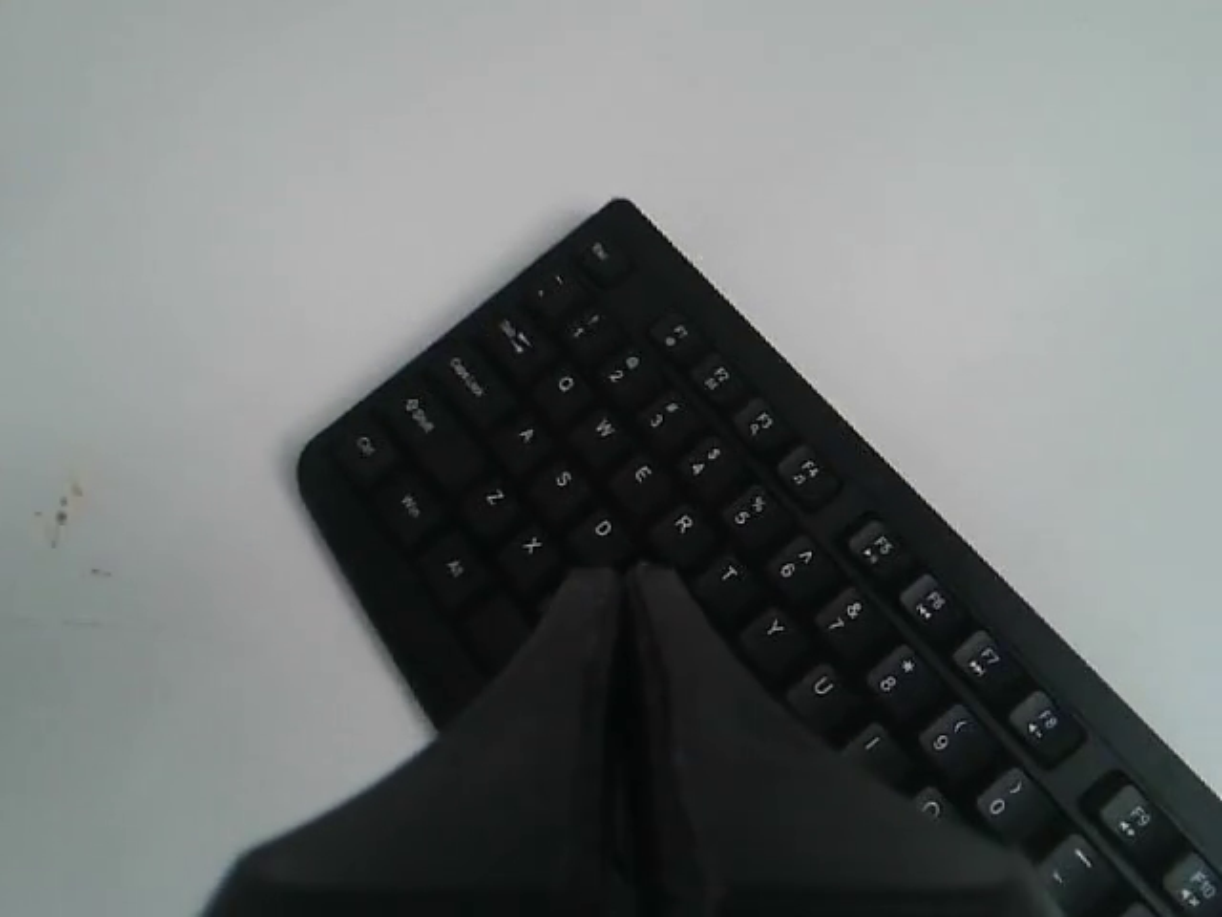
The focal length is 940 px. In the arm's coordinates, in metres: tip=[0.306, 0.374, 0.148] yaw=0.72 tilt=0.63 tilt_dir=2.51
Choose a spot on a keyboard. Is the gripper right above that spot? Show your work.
Keyboard: at (604, 419)
Spot straight below the gripper: (690, 678)
Offset right in the picture ≈ -0.025 m
Offset up in the picture ≈ 0.075 m
Picture right, in the arm's axes = (cos(yaw), sin(yaw)) = (cos(0.72), sin(0.72)) = (0.752, 0.659)
Picture up, in the arm's axes = (-sin(yaw), cos(yaw)) = (-0.659, 0.752)
Move = offset right * picture right + offset up * picture up = -0.025 * (0.752, 0.659) + 0.075 * (-0.659, 0.752) = (-0.068, 0.040) m
New position = tip + move = (0.306, 0.374) + (-0.068, 0.040) = (0.238, 0.414) m
Distance to move = sqrt((-0.068)^2 + 0.040^2) = 0.079 m
Lined up (within 0.02 m)? 0.079 >= 0.02, so no
